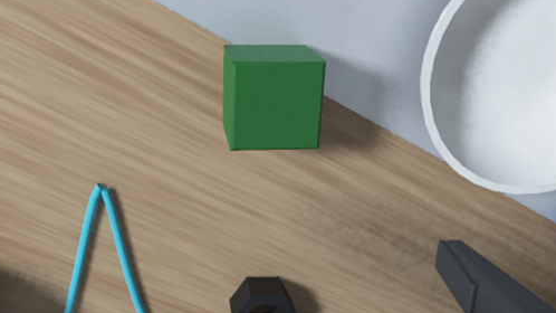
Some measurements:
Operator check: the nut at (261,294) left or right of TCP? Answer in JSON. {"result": "right"}
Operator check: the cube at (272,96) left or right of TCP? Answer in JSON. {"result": "right"}
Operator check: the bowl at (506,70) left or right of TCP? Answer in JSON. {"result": "right"}
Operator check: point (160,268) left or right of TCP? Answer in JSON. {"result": "left"}
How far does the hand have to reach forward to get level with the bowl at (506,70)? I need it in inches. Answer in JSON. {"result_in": 4.5}
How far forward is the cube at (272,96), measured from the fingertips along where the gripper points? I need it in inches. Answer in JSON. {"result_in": 3.0}
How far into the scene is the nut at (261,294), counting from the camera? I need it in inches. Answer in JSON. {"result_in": 8.7}
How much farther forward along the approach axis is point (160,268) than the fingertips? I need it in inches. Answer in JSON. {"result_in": 4.1}
